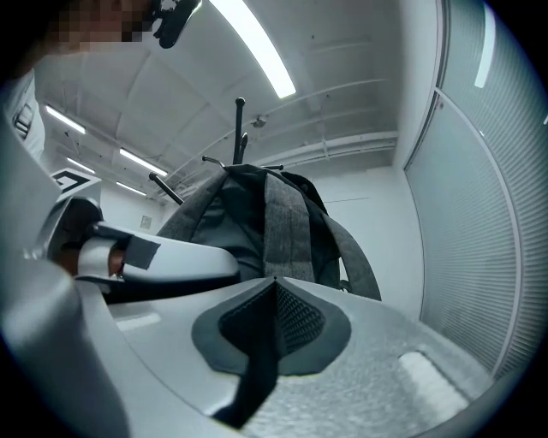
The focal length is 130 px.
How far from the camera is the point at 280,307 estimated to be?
9.4 centimetres

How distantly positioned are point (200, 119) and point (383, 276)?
3.709 m

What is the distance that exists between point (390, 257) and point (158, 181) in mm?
1865

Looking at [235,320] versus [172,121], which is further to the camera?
[172,121]

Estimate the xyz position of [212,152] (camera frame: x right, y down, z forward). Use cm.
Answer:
(-142.6, -143.5, 260.8)

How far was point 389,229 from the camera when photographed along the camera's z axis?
1234 millimetres

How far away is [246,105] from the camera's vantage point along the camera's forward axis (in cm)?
167.5

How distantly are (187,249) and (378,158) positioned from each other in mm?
2342

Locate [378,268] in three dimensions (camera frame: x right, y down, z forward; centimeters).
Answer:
(114.4, 58.7, 117.0)

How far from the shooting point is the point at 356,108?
4.535 feet

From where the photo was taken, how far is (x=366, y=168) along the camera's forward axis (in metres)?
1.611

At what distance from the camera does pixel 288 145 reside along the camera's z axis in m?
2.147

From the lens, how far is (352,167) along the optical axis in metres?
1.724

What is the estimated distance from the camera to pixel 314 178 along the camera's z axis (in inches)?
77.57

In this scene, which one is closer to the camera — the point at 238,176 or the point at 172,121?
the point at 238,176

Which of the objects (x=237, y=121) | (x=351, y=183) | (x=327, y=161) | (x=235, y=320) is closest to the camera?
(x=235, y=320)

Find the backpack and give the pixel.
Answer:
[230, 214]

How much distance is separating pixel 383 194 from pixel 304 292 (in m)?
1.932
